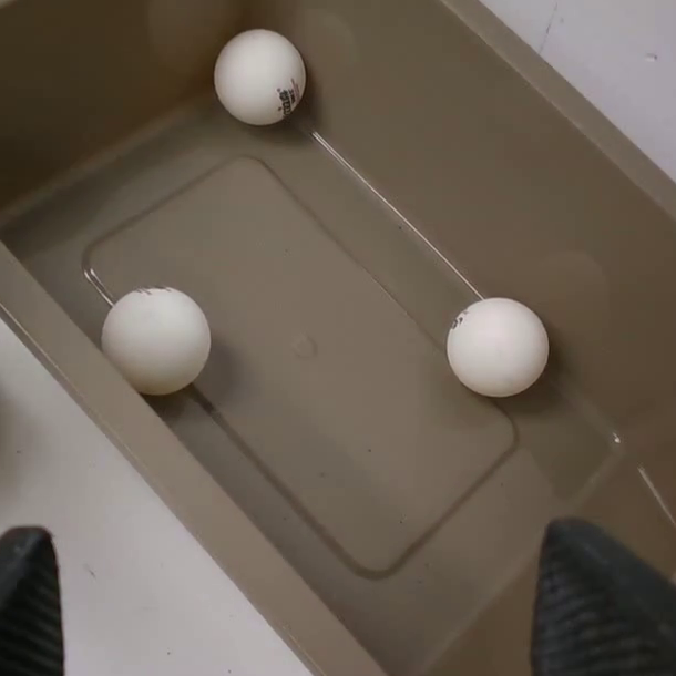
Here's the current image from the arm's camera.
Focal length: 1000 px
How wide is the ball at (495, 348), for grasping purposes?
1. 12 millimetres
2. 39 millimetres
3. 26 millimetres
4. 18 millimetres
2
